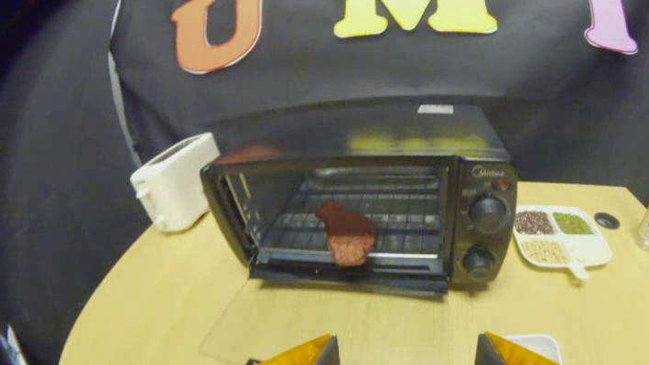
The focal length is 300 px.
pixel (x=566, y=199) depth from viewpoint ... 43.2 centimetres
range pixel (x=553, y=230) to pixel (x=566, y=199) ... 15.6 centimetres
pixel (x=297, y=205)–pixel (x=217, y=42) distance ... 57.9 centimetres
pixel (x=297, y=205) depth estimate ... 48.7 centimetres
far object pixel (x=509, y=222) vs pixel (x=263, y=332) ... Pixel (x=263, y=332)
true distance pixel (x=263, y=332) to pixel (x=481, y=180) ... 32.0 centimetres
measured depth of pixel (x=481, y=180) ... 23.0 centimetres
